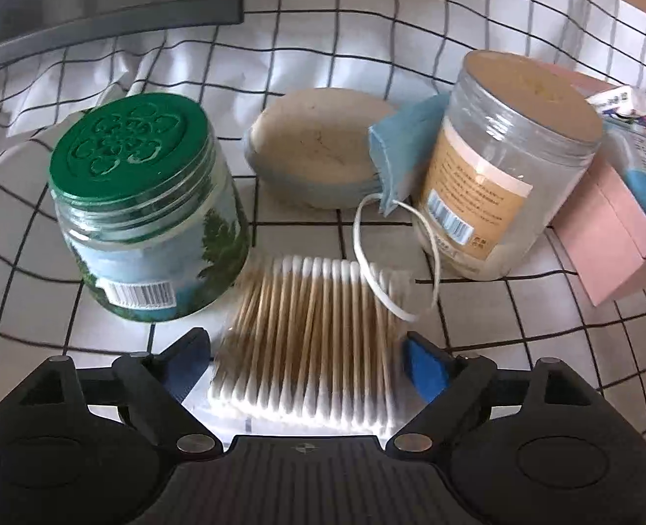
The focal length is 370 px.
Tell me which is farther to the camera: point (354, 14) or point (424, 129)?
point (354, 14)

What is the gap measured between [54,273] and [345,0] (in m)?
0.278

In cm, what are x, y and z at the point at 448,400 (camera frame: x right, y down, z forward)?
(3.0, 3.2, 7.8)

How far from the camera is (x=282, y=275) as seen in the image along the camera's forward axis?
156 millimetres

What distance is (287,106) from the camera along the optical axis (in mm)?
203

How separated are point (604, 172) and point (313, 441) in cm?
21.6

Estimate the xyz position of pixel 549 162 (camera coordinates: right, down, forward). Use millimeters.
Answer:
(90, -38, 120)

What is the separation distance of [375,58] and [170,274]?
0.223 meters

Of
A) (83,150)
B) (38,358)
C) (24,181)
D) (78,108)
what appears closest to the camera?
(83,150)

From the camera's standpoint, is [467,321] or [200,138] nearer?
[200,138]

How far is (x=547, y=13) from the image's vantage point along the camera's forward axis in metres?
0.244

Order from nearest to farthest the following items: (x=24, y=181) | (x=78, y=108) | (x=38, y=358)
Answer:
1. (x=38, y=358)
2. (x=24, y=181)
3. (x=78, y=108)

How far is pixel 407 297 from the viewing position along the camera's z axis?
0.505 feet

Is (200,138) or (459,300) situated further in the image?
(459,300)

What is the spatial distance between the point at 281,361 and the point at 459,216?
0.334 ft

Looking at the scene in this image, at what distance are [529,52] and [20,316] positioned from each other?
44.6 centimetres

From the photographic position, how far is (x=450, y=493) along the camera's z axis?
0.161 ft

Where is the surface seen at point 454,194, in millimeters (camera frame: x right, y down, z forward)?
(60, -30, 157)

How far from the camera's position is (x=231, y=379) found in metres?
0.126

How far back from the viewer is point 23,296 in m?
0.147

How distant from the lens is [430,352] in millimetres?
116

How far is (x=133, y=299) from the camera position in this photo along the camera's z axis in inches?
5.06

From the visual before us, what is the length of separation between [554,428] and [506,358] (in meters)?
0.106
